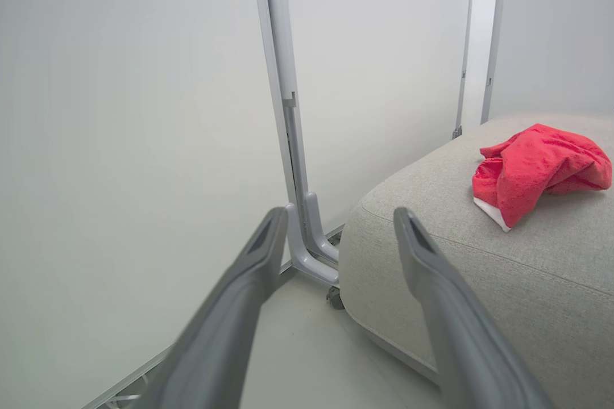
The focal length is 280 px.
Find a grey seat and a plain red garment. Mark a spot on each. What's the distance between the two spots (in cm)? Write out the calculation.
Grey seat: at (589, 282), depth ~ 27.1 cm
Plain red garment: at (549, 159), depth ~ 31.3 cm
Gap in the image plane ~ 12.9 cm
Depth gap = 31.3 - 27.1 = 4.2 cm
Total distance = sqrt(gap in the image plane**2 + depth gap**2) = sqrt(12.9**2 + 4.2**2) = 13.6 cm
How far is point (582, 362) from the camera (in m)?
0.27
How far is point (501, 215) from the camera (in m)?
0.35
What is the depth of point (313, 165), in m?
0.73
